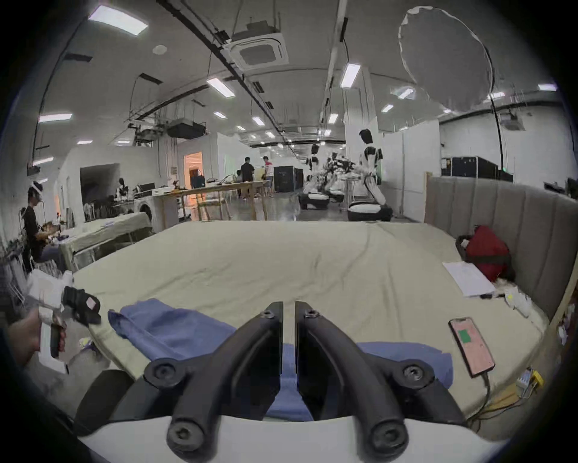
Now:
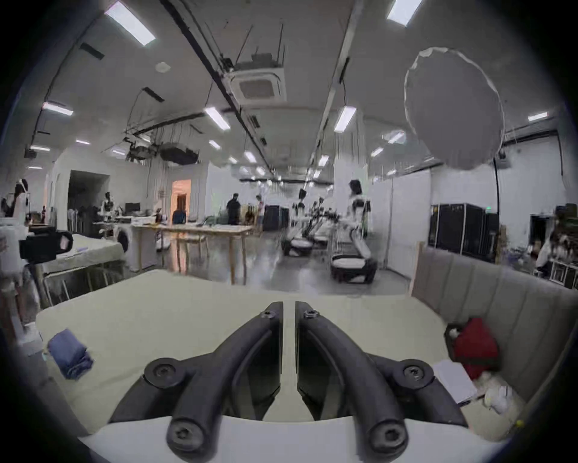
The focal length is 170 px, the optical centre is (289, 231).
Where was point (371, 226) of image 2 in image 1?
[384, 176]
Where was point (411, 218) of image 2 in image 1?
[423, 166]
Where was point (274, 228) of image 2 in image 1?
[290, 190]
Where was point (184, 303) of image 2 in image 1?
[217, 234]
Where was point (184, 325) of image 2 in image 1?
[220, 246]
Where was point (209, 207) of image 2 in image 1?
[223, 175]
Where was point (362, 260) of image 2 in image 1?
[378, 206]
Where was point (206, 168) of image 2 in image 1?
[214, 138]
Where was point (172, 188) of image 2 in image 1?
[184, 163]
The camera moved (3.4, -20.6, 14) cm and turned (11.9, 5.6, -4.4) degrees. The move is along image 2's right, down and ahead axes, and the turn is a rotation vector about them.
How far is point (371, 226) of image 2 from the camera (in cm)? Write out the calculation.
In image 1: (384, 176)
Lens distortion: too large to triangulate
Depth by eye ~ 331.8 cm
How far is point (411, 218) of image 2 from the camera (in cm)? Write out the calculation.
In image 1: (423, 166)
Lens distortion: too large to triangulate
Depth by eye ~ 233.0 cm
